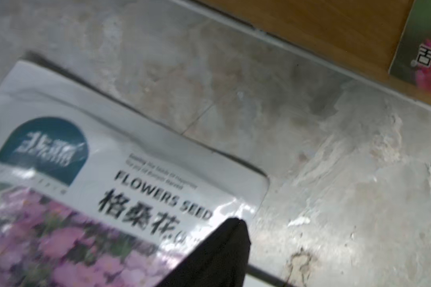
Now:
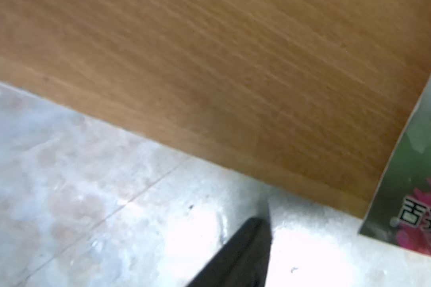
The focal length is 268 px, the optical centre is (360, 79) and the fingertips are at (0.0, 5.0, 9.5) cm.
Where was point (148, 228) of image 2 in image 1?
[271, 81]
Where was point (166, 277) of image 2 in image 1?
[284, 117]
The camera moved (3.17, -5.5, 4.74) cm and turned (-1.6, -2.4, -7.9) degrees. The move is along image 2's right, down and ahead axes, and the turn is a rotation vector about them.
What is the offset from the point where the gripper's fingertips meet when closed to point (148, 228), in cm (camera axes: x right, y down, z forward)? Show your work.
In image 1: (271, 81)
Lens distortion: small
With the camera's turn undone = (271, 81) rotated by (1.6, 2.4, 7.9) degrees = (284, 62)
Parallax in y = 62 - 228 = -166 px
Pixels from centre = 62 - 79 = -17 px
Depth = (focal length × move down - pixels from centre × move ahead) / parallax = (268 × (-5.5) - (-17) × 4.74) / (-166) = (-1474 - (-80.58)) / (-166) = -1393.42 / (-166) = 8.4 cm
Right of the camera ≈ -6.7 cm
Down from the camera ≈ 4.4 cm
Offset = (right, down, depth) - fingertips = (-6.7, 4.4, 8.4) - (0.0, 5.0, 9.5) = (-6.7, -0.6, -1.1) cm
Between the fingers? no
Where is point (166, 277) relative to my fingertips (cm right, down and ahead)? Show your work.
In image 1: (284, 117)
Lens distortion: small
With the camera's turn undone = (284, 117) rotated by (1.6, 2.4, 7.9) degrees = (292, 99)
Parallax in y = 99 - 277 = -178 px
Pixels from centre = 99 - 79 = 20 px
Depth = (focal length × move down - pixels from centre × move ahead) / parallax = (268 × (-5.5) - 20 × 4.74) / (-178) = (-1474 - 94.8) / (-178) = -1568.8 / (-178) = 8.8 cm
Right of the camera ≈ -6.4 cm
Down from the camera ≈ 6.1 cm
Offset = (right, down, depth) - fingertips = (-6.4, 6.1, 8.8) - (0.0, 5.0, 9.5) = (-6.4, 1.1, -0.7) cm
Between the fingers? no
